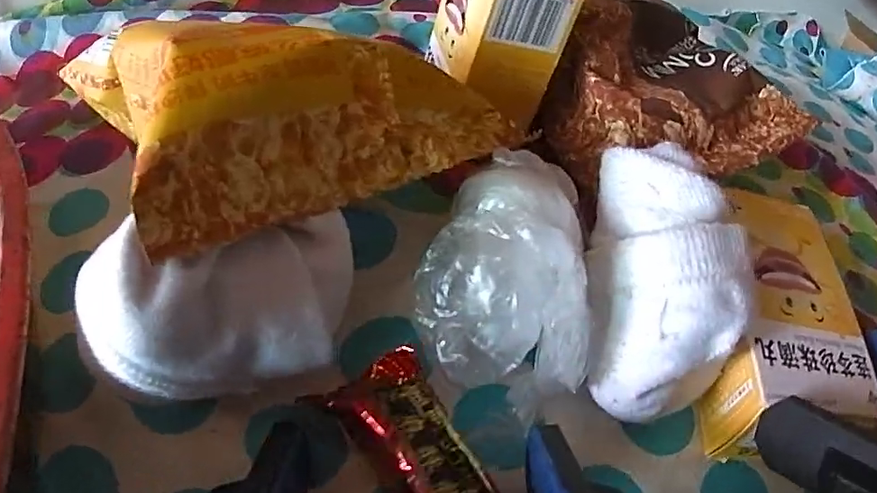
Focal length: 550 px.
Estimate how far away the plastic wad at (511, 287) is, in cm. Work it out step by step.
Actual size ≈ 3.8 cm
Opposite edges: (415, 295), (585, 281)
Size in pixels = √((585 − 415)² + (295 − 281)²) = 171 px
Depth = focal length × actual size / size in pixels = 550 × 3.8 / 171 = 12.2 cm
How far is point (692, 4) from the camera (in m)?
0.337
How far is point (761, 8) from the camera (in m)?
0.344
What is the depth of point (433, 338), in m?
0.123
